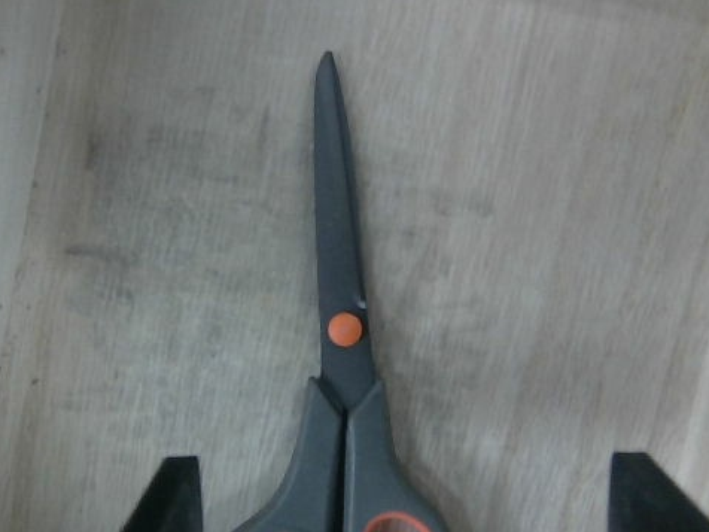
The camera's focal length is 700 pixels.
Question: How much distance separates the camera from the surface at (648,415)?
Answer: It's 20.8 cm away.

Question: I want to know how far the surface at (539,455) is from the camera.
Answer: Maybe 20.8 cm.

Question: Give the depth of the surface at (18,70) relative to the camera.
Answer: About 19.0 cm.

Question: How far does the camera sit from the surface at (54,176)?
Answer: 20.8 cm.

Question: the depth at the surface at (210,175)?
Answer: About 20.7 cm.

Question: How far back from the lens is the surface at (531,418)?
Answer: 20.8 cm, roughly.

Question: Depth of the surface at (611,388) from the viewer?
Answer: 20.8 cm from the camera.

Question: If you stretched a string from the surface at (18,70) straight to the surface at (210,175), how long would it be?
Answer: 5.7 cm

